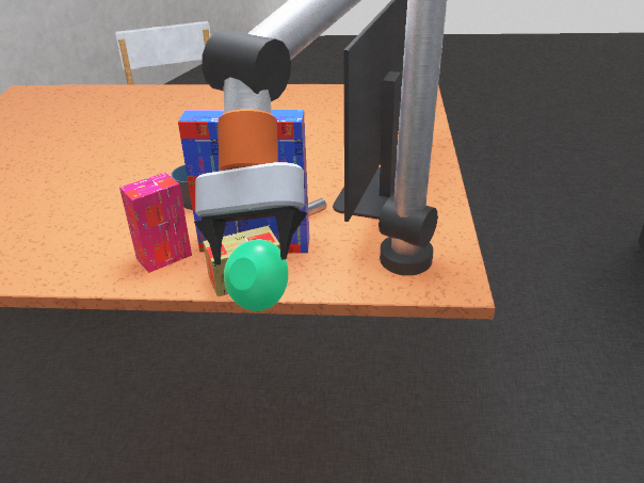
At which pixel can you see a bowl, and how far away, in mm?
(256, 275), 734 mm

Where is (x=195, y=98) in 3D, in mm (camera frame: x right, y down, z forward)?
(-399, -451, 1944)

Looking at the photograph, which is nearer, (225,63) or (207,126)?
(225,63)

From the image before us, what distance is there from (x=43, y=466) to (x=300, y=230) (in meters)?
1.273

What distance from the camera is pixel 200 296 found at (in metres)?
1.136

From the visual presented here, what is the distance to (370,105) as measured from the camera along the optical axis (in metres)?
1.188

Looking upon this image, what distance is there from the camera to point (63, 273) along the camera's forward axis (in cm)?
120.5

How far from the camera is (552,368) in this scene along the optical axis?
7.123 feet

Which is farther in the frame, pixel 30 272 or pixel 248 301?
pixel 30 272

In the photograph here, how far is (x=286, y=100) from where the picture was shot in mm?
1910

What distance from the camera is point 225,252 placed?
1.109 m

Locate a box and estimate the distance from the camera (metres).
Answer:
(157, 221), 1.157 metres

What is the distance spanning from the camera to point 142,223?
1.140 m

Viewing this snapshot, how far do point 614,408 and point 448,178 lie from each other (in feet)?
3.589

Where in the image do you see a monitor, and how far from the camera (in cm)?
(372,111), 121.3 cm

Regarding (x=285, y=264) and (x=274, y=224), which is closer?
(x=285, y=264)

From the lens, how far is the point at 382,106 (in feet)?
4.192

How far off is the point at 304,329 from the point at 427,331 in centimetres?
46.5

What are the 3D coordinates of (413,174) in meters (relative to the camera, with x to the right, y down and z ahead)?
(0.158, -0.117, 1.074)

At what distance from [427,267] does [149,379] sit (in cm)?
135.6
